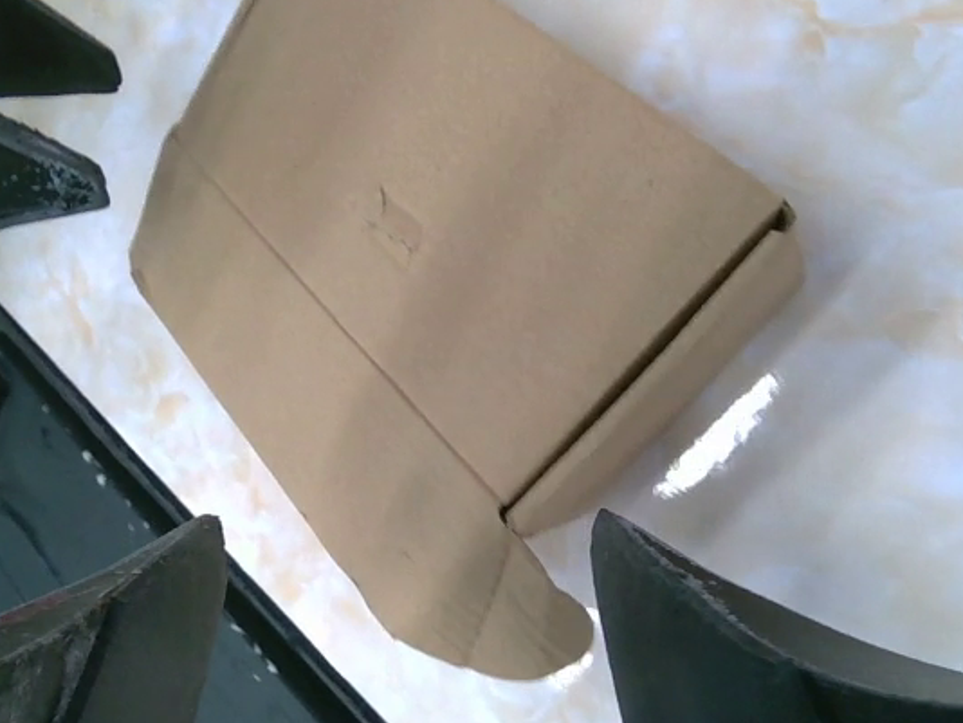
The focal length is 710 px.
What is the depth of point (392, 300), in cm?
19.1
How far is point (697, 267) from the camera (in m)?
0.151
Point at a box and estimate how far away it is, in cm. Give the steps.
Location: (446, 229)
Edge pixels: (305, 518), (571, 53)
Size in the image = √((571 − 305)² + (518 − 53)²) = 536 px
Actual size ≈ 14.1 cm
Distance = focal length × actual size ÷ size in the image = 710 × 14.1 ÷ 536 = 18.7 cm
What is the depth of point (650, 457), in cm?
20.6
